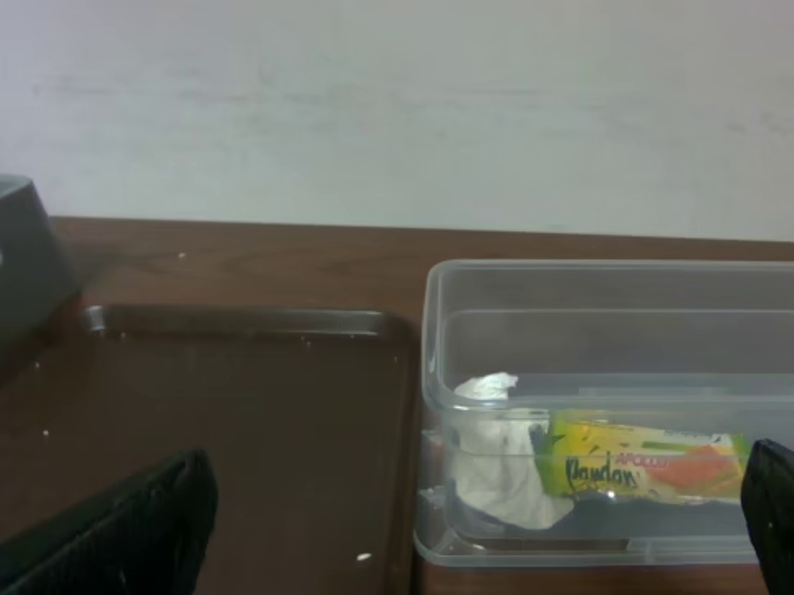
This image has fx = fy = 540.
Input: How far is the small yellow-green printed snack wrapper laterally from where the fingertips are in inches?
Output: 3.4 right
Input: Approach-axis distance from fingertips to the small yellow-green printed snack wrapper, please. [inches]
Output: 6.4
